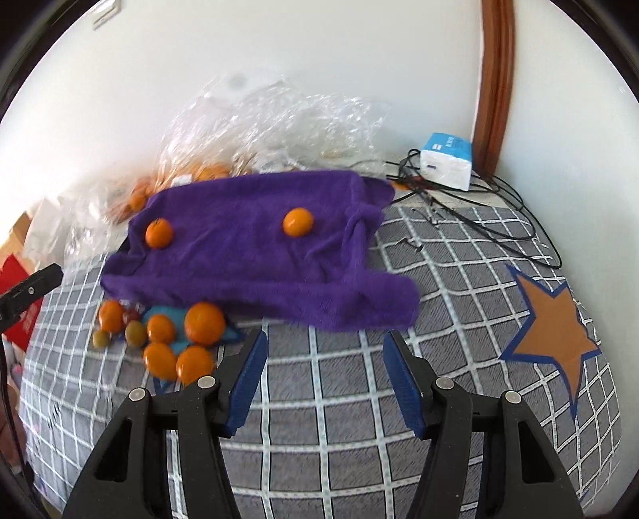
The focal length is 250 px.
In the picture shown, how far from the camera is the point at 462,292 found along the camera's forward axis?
21.9 cm

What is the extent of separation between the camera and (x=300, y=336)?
207 millimetres

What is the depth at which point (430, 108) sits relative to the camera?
394 mm

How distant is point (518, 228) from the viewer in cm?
28.6

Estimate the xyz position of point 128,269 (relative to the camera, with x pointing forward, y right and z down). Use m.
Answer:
(0.256, -0.265, -0.004)

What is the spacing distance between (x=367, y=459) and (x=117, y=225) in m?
0.553

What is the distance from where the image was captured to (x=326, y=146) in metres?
0.385

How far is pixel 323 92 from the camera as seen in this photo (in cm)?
36.9

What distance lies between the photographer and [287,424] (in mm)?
158

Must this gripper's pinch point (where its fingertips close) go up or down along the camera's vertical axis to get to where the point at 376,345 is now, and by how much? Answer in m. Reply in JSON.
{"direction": "down", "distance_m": 0.024}

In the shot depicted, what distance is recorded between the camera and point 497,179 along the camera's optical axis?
42.0cm

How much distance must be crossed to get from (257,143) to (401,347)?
407 mm

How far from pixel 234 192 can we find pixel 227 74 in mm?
249

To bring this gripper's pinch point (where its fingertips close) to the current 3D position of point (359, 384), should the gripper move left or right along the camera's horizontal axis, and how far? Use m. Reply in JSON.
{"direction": "right", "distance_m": 0.026}

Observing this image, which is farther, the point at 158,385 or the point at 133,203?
the point at 133,203

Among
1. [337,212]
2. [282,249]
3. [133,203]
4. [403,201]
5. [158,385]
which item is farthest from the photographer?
[133,203]

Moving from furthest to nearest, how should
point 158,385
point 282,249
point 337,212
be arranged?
point 337,212 → point 282,249 → point 158,385

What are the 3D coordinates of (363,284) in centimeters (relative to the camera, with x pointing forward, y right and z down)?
(19.4, 3.1, 0.9)

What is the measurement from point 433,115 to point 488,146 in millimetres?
148

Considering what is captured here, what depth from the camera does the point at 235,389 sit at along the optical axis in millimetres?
71

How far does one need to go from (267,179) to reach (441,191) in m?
0.267

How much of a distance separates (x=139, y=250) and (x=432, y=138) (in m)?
0.526

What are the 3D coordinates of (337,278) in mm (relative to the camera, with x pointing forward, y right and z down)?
(230, 12, 6)

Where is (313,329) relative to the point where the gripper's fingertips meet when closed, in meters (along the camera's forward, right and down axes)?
(0.081, -0.010, 0.014)

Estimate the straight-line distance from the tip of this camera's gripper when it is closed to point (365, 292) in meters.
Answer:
0.074

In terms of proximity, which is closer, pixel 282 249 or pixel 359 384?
pixel 359 384
